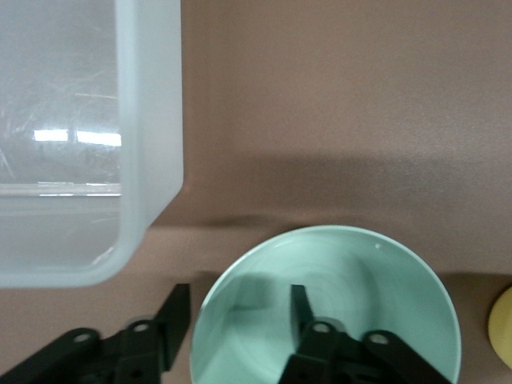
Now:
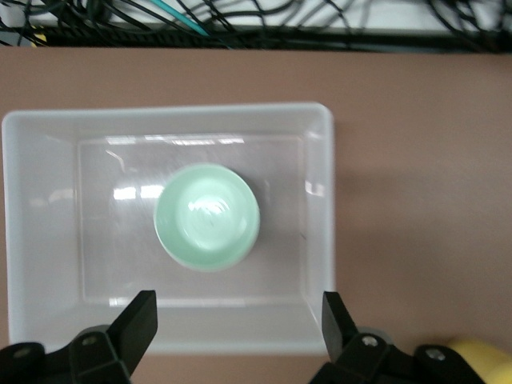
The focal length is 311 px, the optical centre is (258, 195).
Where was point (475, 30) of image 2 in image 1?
out of view
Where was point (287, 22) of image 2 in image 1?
out of view
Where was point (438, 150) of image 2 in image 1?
out of view
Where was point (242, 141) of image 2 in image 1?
out of view
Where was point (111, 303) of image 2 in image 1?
out of view
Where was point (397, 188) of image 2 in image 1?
out of view
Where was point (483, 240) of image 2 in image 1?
out of view
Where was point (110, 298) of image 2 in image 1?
out of view
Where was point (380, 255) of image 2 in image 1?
[351, 80]
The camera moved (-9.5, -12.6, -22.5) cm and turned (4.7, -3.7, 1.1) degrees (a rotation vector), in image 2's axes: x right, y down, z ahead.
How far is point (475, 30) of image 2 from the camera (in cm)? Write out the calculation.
Same point in image 1: out of view, so can't triangulate
Depth ≈ 38.0 cm
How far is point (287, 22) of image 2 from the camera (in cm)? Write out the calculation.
Same point in image 1: out of view, so can't triangulate
Depth ≈ 39.2 cm
